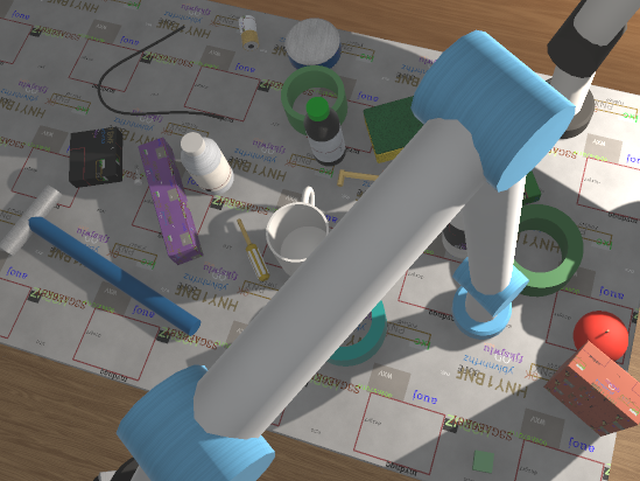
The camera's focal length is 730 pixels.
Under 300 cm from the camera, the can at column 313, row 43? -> yes
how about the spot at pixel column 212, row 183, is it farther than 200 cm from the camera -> no
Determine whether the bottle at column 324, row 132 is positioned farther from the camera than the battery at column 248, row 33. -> no
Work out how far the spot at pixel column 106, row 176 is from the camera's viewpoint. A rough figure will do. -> 109 cm
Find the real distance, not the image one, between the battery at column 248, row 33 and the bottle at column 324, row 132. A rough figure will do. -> 27 cm
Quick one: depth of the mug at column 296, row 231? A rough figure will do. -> 105 cm
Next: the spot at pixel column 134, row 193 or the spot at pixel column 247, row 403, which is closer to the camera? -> the spot at pixel column 247, row 403
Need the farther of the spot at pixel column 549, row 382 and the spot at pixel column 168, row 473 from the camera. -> the spot at pixel column 549, row 382
